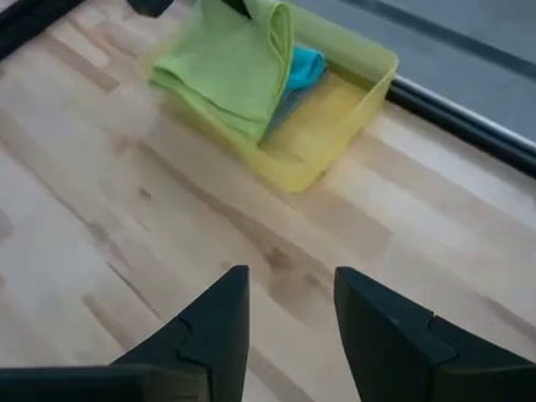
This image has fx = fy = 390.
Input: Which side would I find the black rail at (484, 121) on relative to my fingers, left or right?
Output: Right
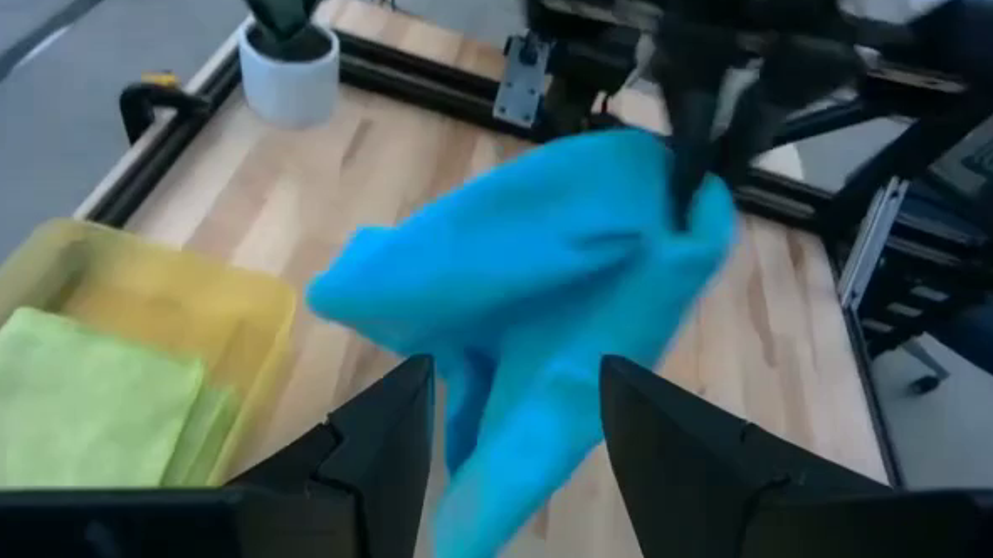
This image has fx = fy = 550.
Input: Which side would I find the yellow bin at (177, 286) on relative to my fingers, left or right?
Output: Left
